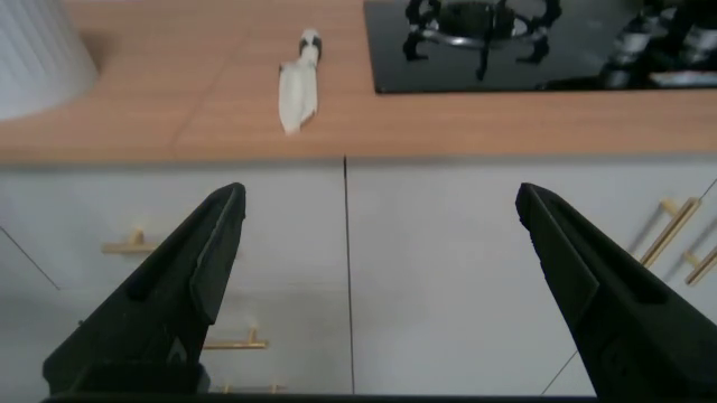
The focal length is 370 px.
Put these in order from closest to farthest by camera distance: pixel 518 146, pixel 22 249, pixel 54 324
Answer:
pixel 518 146
pixel 22 249
pixel 54 324

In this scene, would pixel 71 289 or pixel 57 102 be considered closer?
pixel 57 102

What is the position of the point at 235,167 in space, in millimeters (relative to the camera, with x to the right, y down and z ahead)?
(-123, -33, 373)

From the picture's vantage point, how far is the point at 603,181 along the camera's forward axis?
0.388 meters

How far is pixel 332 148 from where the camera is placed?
34.3cm

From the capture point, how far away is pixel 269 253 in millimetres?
492

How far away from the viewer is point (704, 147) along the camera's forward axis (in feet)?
1.100

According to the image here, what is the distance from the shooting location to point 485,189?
40.3 cm

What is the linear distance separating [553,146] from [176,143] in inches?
13.88

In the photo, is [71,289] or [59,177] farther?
[71,289]

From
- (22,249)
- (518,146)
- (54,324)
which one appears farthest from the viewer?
(54,324)

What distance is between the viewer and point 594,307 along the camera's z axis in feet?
0.271

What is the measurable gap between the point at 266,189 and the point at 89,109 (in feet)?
0.654

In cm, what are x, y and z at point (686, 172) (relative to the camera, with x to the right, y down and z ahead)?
(34.6, -2.8, 37.8)

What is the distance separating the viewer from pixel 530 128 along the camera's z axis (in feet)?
1.127

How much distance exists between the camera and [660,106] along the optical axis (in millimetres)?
362

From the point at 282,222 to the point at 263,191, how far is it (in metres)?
0.057

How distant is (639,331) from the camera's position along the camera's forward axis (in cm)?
6.9

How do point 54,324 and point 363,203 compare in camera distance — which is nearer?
point 363,203

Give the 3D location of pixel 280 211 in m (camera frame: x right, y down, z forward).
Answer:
(-0.089, 0.013, 0.431)

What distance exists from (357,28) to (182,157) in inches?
10.69

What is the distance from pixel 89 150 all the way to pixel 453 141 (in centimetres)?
34.4
